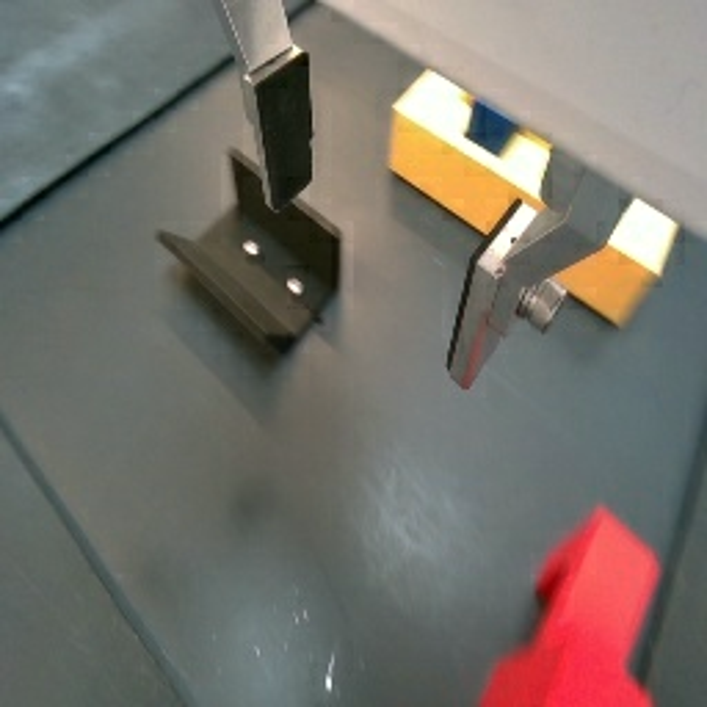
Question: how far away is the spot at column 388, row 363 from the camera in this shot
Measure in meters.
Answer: Looks like 0.33 m.

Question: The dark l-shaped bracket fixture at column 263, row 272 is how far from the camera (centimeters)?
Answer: The camera is 36 cm from the dark l-shaped bracket fixture at column 263, row 272.

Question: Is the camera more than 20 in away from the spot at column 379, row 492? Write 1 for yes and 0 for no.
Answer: 0

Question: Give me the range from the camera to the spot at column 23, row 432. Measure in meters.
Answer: 0.30 m, roughly.

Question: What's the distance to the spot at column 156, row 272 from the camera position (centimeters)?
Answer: I'd say 37 cm.

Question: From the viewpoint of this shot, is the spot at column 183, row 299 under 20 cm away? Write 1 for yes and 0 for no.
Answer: 0

